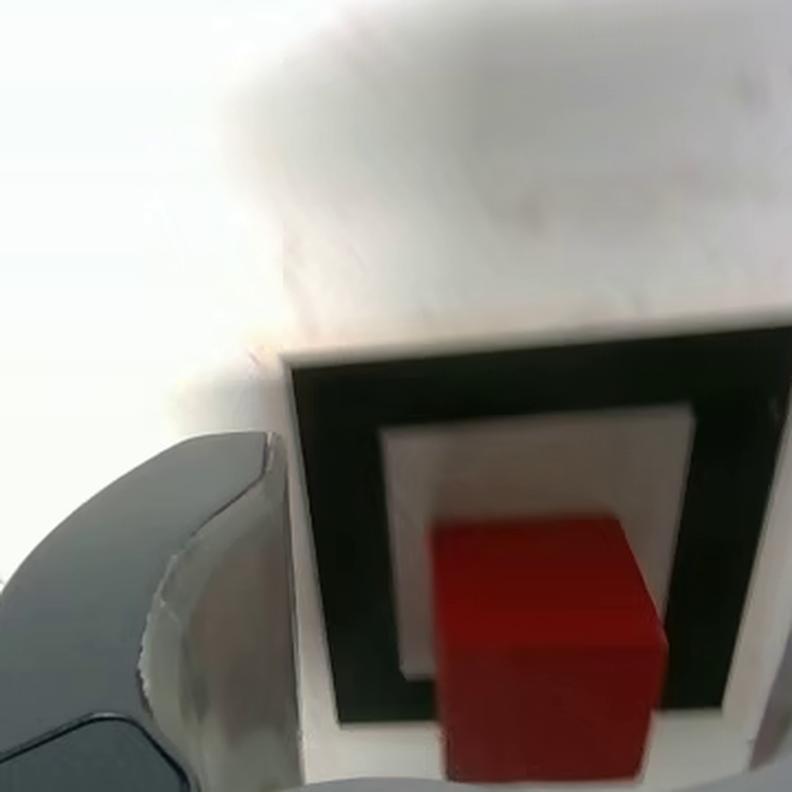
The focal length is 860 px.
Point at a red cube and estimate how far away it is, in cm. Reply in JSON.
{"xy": [549, 630], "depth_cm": 15.7}
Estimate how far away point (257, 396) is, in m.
0.17
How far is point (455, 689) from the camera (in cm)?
16.1
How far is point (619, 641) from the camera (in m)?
0.15
